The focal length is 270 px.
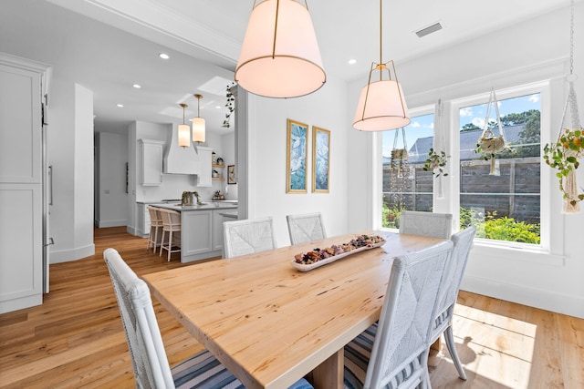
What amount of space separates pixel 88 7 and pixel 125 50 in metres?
1.45

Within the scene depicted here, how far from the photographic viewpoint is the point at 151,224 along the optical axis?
489 cm

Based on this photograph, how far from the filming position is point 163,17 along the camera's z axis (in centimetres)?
228

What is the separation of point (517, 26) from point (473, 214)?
1.96 metres

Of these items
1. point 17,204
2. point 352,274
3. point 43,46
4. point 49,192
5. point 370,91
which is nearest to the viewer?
point 352,274

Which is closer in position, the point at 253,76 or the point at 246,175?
the point at 253,76

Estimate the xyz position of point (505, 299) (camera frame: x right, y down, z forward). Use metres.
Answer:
(2.16, 1.07, 2.70)

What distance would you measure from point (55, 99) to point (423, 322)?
5512 millimetres

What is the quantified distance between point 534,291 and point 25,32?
5.77m

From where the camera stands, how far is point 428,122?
3434 millimetres

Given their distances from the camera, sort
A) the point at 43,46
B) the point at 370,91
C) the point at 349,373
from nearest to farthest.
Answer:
the point at 349,373 < the point at 370,91 < the point at 43,46

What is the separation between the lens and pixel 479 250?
2885 mm

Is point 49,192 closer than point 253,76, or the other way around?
point 253,76

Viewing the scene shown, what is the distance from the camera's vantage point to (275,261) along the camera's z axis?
1542 mm

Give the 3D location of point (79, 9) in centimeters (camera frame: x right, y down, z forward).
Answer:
(-157, -137, 196)

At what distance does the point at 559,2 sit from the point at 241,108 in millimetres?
3108

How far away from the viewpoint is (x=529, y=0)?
7.73ft

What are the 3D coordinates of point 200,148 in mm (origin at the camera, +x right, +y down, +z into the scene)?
(-2472, -1230, 7156)

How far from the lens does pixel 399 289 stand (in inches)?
32.6

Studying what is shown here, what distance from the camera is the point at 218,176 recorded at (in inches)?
314

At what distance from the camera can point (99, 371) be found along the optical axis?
167 centimetres

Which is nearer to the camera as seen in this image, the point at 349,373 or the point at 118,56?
the point at 349,373

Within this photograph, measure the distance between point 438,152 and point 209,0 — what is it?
290 centimetres
